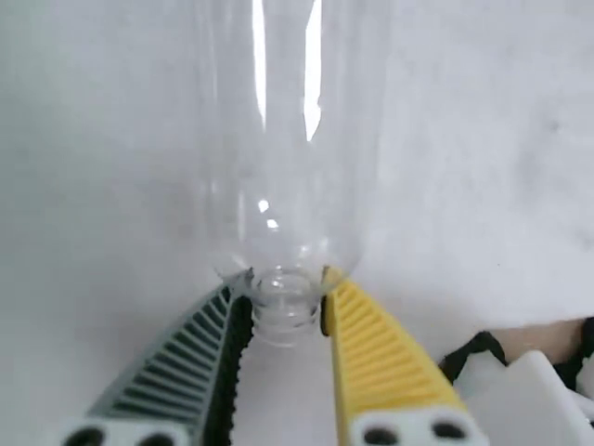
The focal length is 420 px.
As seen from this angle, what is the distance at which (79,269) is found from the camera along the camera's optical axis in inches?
7.30

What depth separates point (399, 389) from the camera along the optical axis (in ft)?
0.288

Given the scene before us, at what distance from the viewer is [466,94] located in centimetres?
14.8

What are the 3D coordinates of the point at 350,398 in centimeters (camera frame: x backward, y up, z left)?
(-8.8, -3.7, -1.3)

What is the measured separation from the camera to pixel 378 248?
0.173 metres

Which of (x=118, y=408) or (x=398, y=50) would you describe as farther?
(x=398, y=50)

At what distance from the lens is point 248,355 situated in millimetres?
198

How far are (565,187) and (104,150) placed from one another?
0.178 m

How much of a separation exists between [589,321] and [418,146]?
0.112 m

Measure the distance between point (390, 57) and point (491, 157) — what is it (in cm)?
5.3

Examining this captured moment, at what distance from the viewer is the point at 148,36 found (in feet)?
0.487

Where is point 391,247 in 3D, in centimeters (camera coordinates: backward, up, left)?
(-17.3, -1.2, -4.3)

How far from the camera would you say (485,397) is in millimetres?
168

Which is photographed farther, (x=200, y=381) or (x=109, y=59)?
(x=109, y=59)

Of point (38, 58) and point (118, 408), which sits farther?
point (38, 58)

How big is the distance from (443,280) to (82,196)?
153mm

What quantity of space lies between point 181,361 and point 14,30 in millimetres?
136

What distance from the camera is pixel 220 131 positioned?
0.157 meters

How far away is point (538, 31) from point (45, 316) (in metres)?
0.229

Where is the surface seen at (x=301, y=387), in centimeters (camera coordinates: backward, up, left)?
(-20.6, -8.2, -0.7)

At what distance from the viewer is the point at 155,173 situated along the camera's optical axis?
167 millimetres
